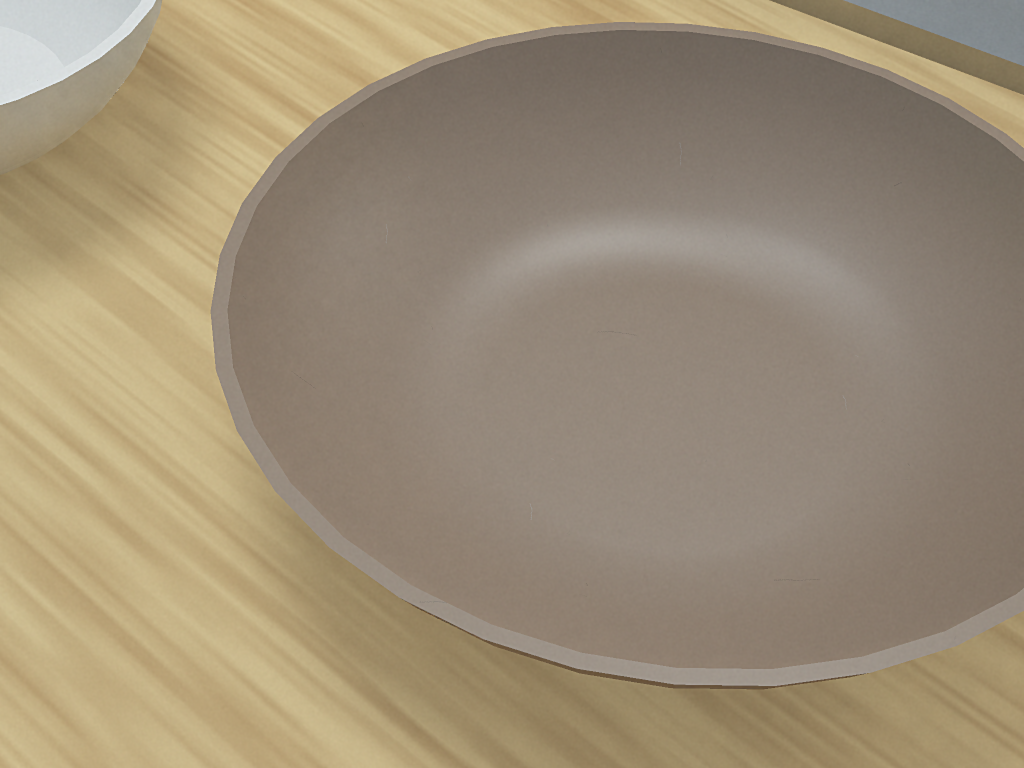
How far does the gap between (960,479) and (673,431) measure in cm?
5.5

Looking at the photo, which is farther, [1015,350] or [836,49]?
[836,49]

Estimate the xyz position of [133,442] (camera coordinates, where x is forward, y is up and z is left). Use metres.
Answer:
(0.332, -0.011, 0.073)

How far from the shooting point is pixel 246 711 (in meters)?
0.29

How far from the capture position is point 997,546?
0.975ft

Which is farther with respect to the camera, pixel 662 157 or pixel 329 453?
pixel 662 157

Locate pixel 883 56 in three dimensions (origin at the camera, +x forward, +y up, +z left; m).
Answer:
(0.429, 0.082, -0.093)

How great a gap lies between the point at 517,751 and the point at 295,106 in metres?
0.18

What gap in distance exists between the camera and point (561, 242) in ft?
1.21

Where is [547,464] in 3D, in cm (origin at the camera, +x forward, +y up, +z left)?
(32.6, -1.5, -0.7)

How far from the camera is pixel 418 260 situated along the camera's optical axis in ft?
1.16

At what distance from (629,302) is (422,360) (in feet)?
0.15

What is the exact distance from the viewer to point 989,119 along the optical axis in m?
0.41

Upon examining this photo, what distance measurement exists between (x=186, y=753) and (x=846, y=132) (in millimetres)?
189

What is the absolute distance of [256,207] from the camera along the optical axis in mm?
327

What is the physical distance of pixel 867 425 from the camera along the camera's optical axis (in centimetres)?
33.6

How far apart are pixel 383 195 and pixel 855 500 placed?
4.49 inches

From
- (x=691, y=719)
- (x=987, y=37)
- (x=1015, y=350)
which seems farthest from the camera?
(x=987, y=37)

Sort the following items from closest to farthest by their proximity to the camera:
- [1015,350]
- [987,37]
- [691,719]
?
[691,719], [1015,350], [987,37]

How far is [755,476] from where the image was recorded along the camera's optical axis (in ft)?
1.07

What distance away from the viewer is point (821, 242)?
36.5cm

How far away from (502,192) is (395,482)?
8.1 cm
